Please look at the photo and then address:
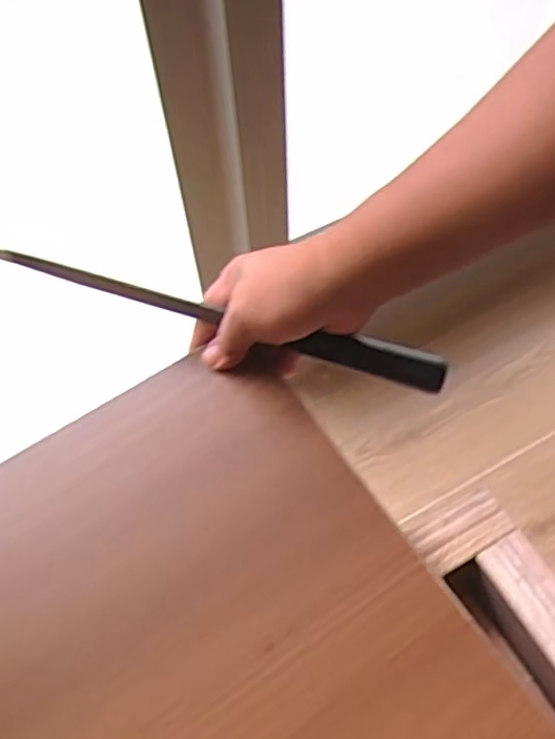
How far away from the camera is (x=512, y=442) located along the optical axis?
2.954 ft

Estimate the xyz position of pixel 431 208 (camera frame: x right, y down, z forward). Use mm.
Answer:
(84, -88, 366)

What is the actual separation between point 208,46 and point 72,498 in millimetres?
355

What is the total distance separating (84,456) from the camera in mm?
443

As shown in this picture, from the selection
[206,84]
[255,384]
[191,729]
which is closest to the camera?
[191,729]

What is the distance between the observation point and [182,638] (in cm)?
39.7

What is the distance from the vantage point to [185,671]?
38.9cm

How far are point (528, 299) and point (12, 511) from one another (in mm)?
766

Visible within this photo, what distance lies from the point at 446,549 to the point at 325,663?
0.110 m

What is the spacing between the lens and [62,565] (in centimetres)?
41.3

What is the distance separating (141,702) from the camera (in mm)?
383

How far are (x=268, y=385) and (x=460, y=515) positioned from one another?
156 millimetres

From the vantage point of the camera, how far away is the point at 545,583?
1.368 feet

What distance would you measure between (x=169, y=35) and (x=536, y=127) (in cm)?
31.2

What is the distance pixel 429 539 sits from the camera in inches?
17.22

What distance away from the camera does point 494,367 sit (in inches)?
37.00

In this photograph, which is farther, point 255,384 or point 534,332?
point 534,332

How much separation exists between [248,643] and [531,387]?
0.681 meters

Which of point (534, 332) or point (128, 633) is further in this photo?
point (534, 332)

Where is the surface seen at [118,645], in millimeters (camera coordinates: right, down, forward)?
(-95, 164, 395)

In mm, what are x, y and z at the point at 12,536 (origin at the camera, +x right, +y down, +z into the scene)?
(-168, 106, 421)

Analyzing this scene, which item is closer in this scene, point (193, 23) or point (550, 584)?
point (550, 584)

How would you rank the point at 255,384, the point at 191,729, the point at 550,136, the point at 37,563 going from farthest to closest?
the point at 255,384 → the point at 37,563 → the point at 191,729 → the point at 550,136
